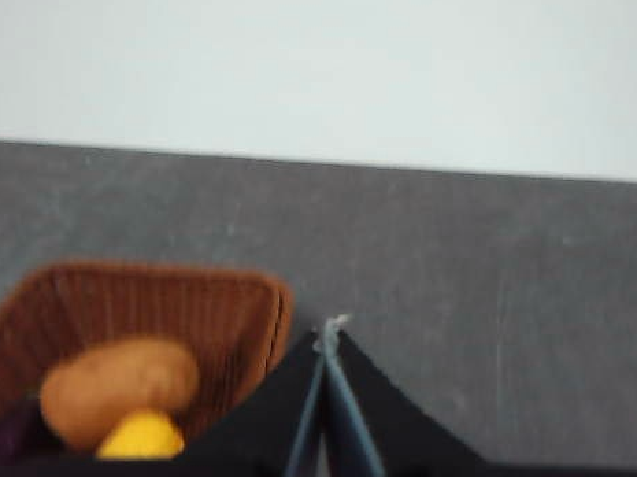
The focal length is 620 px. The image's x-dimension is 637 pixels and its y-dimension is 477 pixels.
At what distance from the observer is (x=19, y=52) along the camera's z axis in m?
0.747

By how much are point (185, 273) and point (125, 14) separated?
39.8cm

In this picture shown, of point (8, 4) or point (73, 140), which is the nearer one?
point (8, 4)

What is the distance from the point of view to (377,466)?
3.13 inches

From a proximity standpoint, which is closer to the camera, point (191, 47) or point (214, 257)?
point (214, 257)

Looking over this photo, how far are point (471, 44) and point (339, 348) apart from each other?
2.169 feet

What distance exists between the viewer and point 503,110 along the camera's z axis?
747 mm

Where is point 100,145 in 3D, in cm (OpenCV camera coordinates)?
(-28.2, -12.0, 80.6)

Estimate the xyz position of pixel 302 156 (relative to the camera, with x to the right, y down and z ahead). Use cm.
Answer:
(-2.1, -10.6, 79.8)

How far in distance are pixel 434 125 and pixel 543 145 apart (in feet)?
0.458

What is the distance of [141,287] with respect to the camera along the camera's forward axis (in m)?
0.469

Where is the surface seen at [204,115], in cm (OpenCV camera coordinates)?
(-14.3, -15.4, 77.5)

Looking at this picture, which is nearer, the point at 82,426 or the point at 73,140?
the point at 82,426

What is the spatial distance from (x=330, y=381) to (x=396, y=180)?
0.668 metres

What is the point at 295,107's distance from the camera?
0.762 metres

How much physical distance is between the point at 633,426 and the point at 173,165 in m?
0.569

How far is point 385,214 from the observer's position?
68.8cm

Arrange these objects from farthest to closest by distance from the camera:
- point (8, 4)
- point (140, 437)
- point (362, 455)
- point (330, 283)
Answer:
point (8, 4) > point (330, 283) > point (140, 437) > point (362, 455)

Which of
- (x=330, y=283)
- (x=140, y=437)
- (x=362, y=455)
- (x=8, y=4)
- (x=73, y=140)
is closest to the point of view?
(x=362, y=455)

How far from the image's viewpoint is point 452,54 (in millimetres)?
714

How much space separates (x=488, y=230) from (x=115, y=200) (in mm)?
408

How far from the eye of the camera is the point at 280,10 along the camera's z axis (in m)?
0.700

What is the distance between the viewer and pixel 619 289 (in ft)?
1.913
